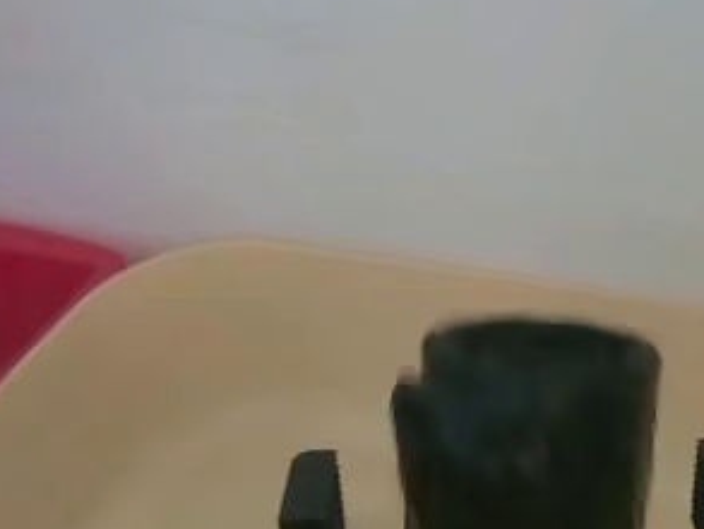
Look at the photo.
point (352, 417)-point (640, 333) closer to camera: point (640, 333)
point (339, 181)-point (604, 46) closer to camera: point (604, 46)
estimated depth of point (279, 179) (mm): 352
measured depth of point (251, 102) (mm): 337
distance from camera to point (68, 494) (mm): 319
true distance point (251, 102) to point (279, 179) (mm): 31
